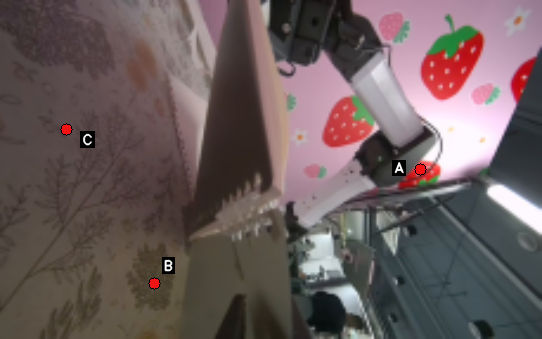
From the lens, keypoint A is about 839 mm away.
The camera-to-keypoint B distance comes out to 181 mm.
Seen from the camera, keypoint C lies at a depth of 137 mm.
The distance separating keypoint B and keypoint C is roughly 128 mm.
